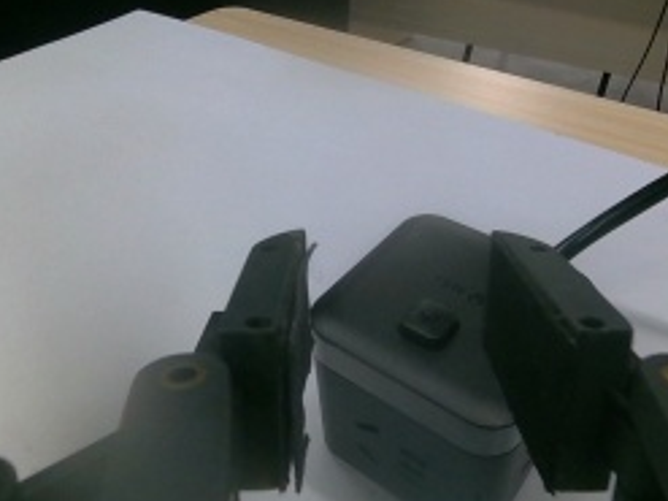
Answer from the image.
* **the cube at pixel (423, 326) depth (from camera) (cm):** 14
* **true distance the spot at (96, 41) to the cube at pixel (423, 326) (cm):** 43
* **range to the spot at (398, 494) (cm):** 17
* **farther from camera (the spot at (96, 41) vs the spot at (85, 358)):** spot at (96, 41)
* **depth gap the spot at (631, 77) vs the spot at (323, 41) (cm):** 80
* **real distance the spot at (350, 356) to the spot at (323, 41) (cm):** 40
